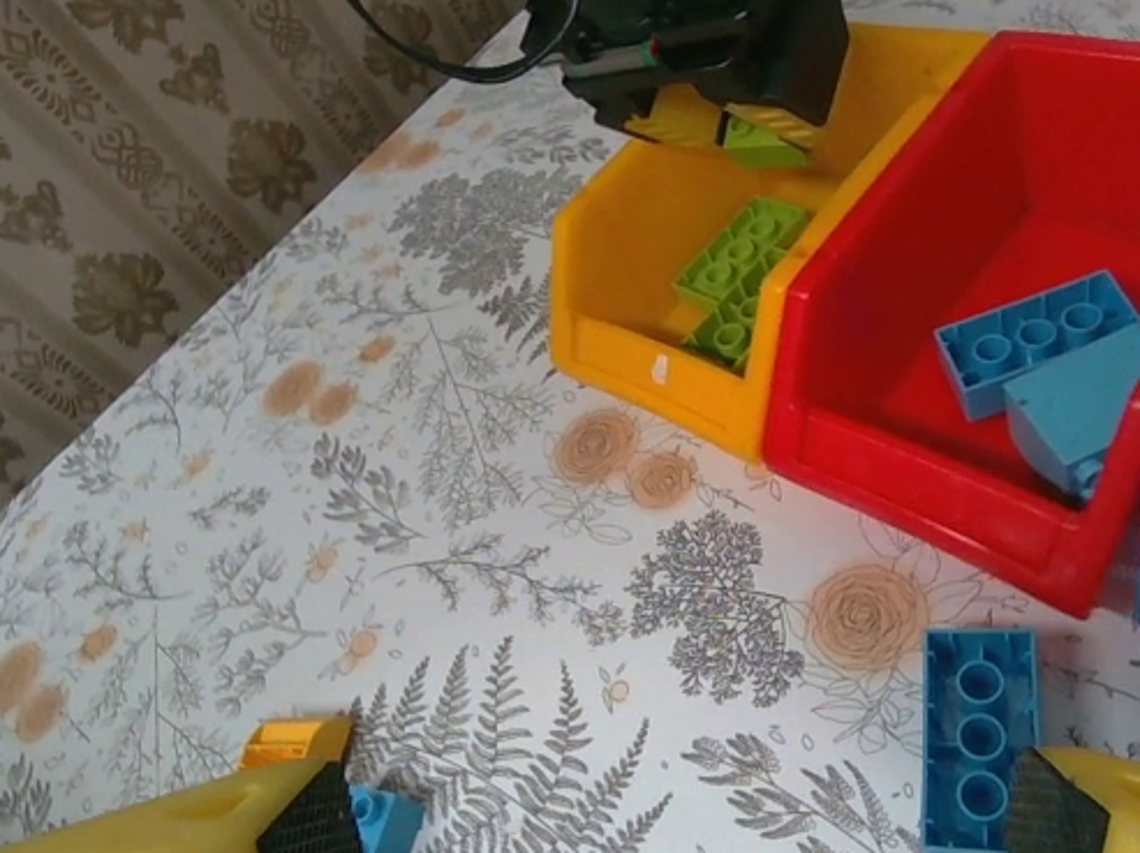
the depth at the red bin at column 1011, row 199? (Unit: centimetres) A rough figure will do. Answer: 36 cm.
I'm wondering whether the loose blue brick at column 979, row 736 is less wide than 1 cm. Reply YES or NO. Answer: NO.
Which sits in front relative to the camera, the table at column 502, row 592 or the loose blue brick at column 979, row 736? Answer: The loose blue brick.
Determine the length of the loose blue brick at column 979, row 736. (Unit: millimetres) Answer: 61 mm.
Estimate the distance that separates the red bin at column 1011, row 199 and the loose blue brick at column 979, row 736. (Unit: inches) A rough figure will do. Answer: 9 in.
